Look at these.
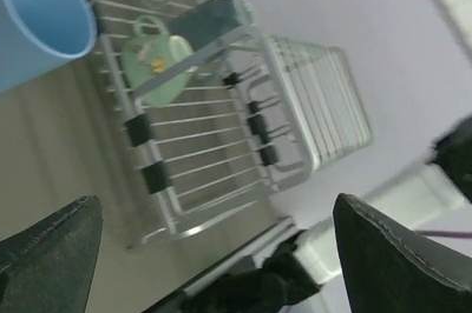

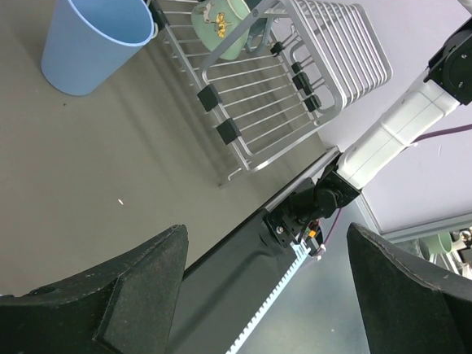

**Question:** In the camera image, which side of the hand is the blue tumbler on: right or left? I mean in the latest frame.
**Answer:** left

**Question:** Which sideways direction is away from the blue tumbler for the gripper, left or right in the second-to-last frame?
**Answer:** right

